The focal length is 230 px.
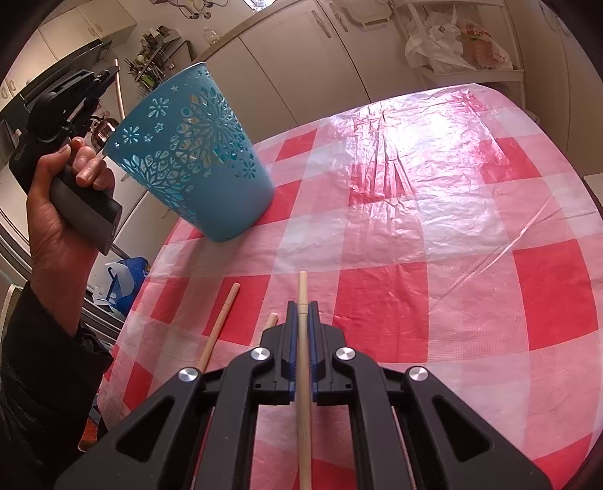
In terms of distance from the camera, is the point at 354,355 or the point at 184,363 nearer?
the point at 354,355

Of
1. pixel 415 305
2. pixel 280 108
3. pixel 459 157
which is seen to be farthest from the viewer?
pixel 280 108

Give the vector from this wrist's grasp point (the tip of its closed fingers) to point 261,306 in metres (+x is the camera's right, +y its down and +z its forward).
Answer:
(-0.031, 0.002, 0.031)

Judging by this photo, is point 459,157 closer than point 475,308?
No

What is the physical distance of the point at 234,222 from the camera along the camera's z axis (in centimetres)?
21.8

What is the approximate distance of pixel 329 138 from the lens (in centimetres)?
26.0

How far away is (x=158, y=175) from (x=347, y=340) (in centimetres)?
18.6

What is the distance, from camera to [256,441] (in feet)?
0.325

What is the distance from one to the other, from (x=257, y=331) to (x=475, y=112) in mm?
293

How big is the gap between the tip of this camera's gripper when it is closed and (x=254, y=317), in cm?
4.6

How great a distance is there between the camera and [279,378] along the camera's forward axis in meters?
0.069

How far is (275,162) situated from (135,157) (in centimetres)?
18.4

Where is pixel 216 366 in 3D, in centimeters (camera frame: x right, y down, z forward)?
(-6.3, 8.2, 14.5)

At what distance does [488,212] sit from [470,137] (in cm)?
9.3

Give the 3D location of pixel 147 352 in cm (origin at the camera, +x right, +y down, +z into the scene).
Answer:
(-16.8, 10.7, 19.1)

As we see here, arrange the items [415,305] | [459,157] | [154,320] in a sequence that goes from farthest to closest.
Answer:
1. [154,320]
2. [459,157]
3. [415,305]

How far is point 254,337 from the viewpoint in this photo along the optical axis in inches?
5.80

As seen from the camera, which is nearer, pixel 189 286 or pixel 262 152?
pixel 189 286

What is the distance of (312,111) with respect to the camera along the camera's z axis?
0.928 metres

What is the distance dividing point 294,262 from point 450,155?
0.512ft

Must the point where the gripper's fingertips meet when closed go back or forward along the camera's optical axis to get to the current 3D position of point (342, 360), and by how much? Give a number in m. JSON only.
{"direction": "back", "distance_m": 0.056}

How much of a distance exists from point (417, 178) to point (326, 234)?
8.4 cm

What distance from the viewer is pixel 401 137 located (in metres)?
0.194

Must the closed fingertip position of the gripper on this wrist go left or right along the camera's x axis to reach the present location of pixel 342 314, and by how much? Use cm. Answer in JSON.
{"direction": "right", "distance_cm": 2.1}

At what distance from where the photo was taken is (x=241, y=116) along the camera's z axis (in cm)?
101.6

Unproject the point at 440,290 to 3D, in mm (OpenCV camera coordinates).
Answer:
(72, 19, 105)

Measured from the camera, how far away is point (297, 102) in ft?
2.953
